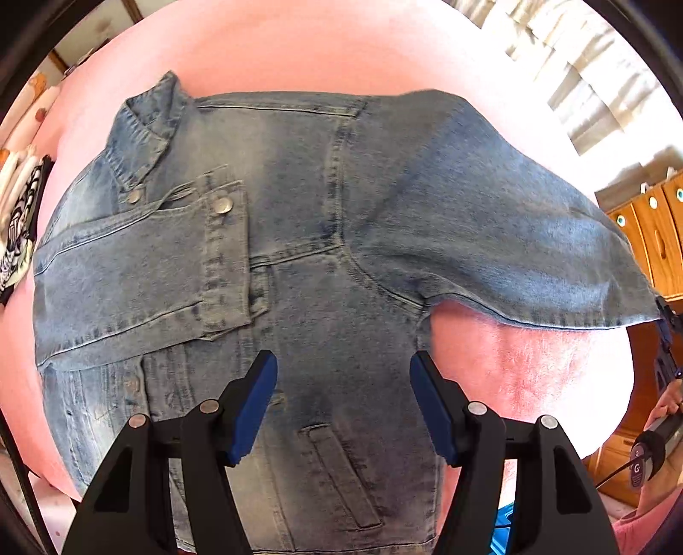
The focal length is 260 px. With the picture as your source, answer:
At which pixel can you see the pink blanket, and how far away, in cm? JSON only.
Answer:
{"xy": [534, 372], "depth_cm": 20.0}

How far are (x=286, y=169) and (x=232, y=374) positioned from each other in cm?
18.9

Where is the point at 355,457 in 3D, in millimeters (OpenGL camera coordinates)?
(12, -141, -188)

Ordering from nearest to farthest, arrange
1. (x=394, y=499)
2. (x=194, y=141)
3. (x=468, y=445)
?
(x=468, y=445) < (x=394, y=499) < (x=194, y=141)

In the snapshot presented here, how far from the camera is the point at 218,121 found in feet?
0.776

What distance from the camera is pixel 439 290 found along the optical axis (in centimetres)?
19.2

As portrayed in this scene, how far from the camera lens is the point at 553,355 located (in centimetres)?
20.2

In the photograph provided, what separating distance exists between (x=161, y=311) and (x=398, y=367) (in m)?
0.215

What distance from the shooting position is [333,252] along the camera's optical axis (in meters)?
0.210

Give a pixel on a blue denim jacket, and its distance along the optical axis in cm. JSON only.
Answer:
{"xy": [299, 239], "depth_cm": 21.4}

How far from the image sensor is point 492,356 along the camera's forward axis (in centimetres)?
20.7

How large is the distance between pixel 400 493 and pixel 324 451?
0.084 meters

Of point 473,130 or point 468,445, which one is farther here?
point 473,130

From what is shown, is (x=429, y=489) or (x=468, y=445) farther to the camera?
(x=429, y=489)

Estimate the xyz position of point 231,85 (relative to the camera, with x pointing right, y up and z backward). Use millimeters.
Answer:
(-145, 271, -248)

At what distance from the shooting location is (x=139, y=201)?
22.1 centimetres

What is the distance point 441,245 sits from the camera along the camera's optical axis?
20.5 centimetres

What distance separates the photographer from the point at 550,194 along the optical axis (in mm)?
227

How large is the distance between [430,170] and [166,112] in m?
0.323
